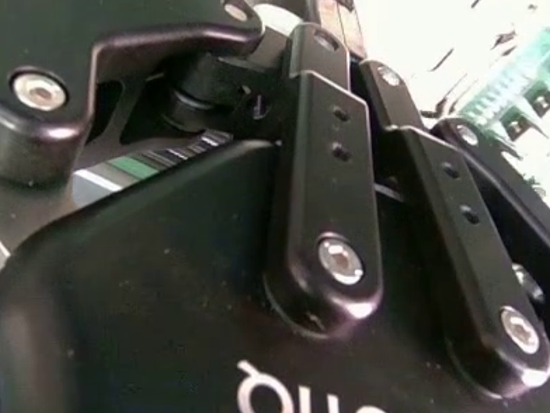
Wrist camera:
Question: What's the distance from my viewpoint to the spot at (195, 83)? A rough figure will do. Say it as you would aloud.
Answer: five inches

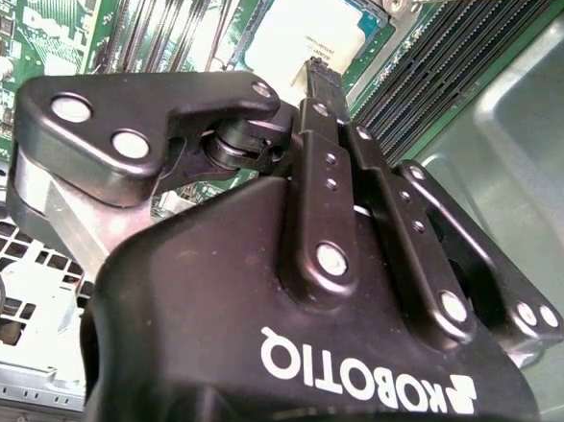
Question: What's the distance from my viewpoint to the spot at (132, 1)? A rough figure will do. Say it as you would aloud.
Answer: six inches

